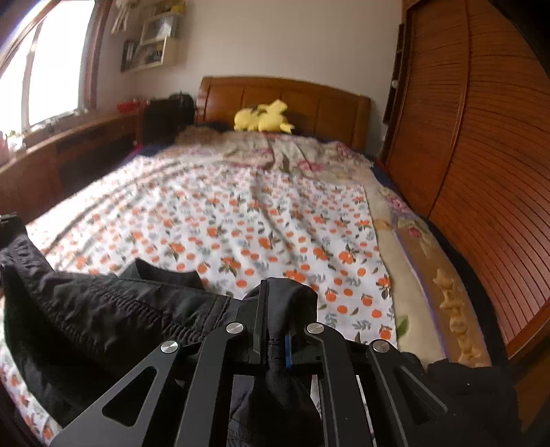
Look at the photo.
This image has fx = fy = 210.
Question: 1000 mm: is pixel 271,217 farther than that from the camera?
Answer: no

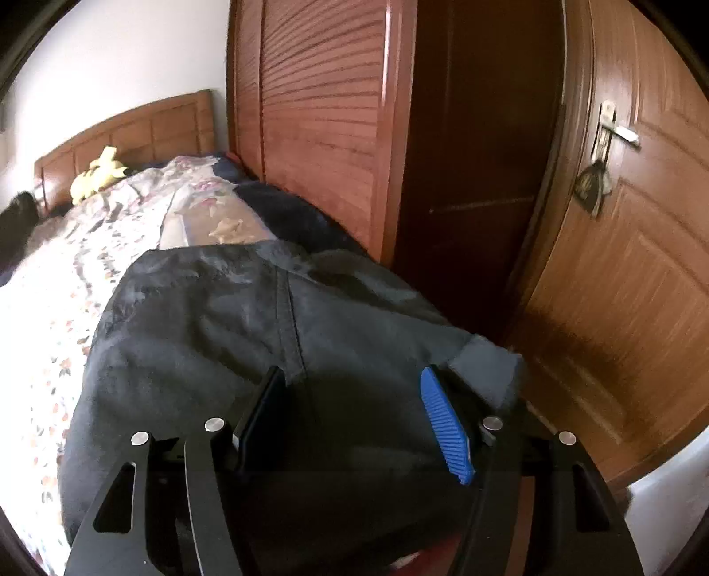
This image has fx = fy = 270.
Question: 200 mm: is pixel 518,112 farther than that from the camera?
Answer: yes

